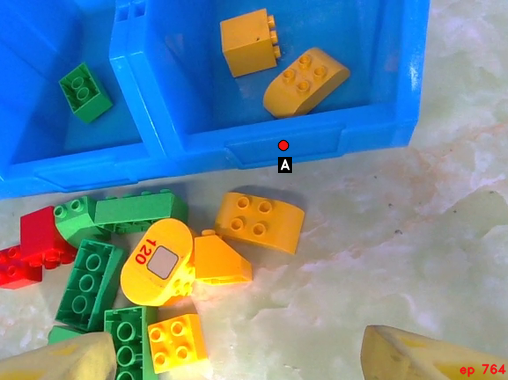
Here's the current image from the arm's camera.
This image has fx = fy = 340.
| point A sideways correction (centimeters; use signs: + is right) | +3.1 |
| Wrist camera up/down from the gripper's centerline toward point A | up |
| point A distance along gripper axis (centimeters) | 14.9 |
